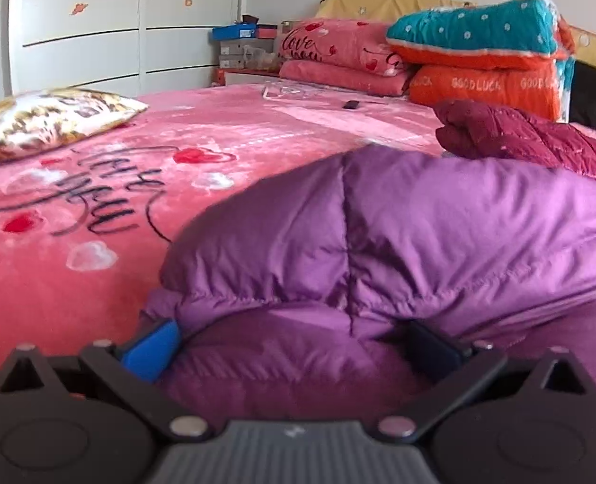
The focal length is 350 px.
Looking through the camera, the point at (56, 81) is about 141.1 cm away.
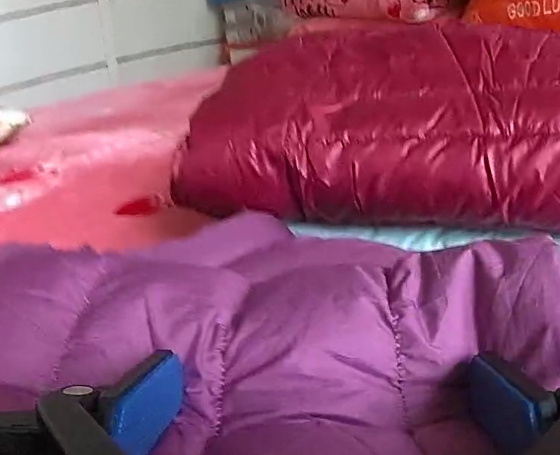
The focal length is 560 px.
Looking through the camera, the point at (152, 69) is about 231.4 cm away.
